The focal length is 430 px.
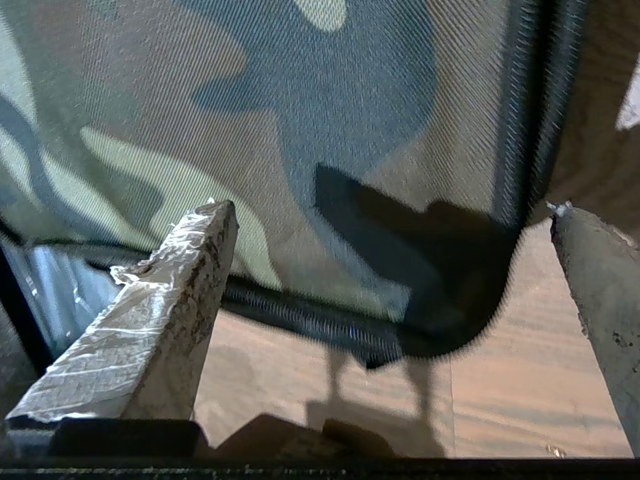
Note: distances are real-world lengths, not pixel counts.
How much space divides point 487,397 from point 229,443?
0.42 m

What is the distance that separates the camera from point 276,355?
0.49m

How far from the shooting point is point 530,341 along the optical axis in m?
0.32

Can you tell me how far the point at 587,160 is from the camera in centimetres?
24.8

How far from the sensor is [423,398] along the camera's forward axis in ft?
1.30

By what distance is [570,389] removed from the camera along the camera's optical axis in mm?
311

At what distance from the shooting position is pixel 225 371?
0.56m

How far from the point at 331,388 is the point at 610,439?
0.26 meters

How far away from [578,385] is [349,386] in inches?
8.64

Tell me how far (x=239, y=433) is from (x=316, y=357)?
0.779 feet

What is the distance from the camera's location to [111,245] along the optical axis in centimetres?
22.3

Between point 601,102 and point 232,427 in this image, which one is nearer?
point 601,102

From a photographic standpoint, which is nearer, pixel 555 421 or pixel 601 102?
pixel 601 102

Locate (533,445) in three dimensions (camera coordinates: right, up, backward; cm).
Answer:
(18.3, -17.5, -35.0)

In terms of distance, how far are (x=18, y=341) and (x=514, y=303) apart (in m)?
0.63

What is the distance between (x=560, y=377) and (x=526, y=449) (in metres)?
0.09

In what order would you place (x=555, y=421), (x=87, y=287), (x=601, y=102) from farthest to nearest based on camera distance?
(x=87, y=287), (x=555, y=421), (x=601, y=102)

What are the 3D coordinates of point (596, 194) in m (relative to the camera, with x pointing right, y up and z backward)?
(0.172, 0.029, -0.252)

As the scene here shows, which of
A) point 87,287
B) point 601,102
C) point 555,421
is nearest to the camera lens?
point 601,102

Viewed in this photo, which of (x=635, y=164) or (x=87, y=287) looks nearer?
(x=635, y=164)

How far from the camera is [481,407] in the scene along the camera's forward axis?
36.4 centimetres

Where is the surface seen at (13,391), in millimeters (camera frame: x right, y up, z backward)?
(-409, -202, -612)

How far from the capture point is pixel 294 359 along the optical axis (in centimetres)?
47.6
